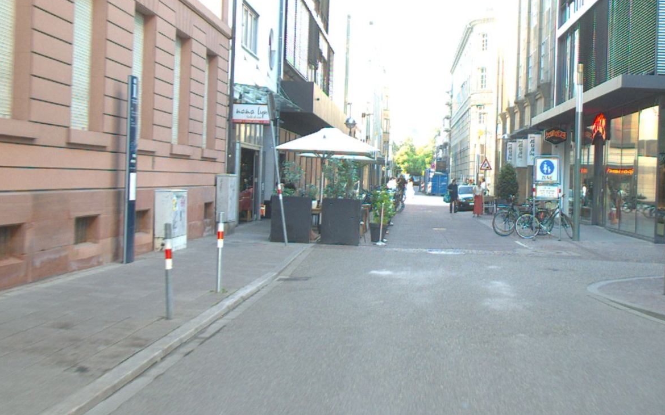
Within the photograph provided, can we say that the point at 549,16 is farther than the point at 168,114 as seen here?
Yes

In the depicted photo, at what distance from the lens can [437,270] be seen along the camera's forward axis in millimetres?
15843

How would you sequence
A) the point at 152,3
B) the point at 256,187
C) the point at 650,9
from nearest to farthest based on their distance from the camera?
1. the point at 152,3
2. the point at 650,9
3. the point at 256,187

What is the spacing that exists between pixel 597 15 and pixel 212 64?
51.4ft

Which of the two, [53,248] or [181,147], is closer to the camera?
[53,248]

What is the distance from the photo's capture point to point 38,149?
1160 centimetres

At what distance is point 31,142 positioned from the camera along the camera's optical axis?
1137 centimetres

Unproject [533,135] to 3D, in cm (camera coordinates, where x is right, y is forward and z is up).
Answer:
(953, 4300, 327)

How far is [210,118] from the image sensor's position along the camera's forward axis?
22.1m

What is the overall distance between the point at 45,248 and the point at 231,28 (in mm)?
12161

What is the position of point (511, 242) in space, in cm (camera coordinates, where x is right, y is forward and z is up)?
(467, 2382, -88)

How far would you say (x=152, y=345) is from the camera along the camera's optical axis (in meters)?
8.41

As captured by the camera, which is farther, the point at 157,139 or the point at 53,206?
the point at 157,139

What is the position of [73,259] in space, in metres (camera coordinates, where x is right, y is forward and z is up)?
(-3.53, 12.79, -0.66)

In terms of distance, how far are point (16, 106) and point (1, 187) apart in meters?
1.22

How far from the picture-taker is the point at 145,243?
1629cm

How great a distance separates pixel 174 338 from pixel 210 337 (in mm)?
586

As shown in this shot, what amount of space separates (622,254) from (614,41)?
10.0m

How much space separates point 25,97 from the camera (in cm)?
1137

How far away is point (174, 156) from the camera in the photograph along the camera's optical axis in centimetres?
1814

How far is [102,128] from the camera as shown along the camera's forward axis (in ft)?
46.2

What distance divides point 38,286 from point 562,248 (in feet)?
44.1

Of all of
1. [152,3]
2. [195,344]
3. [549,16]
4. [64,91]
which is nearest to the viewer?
[195,344]
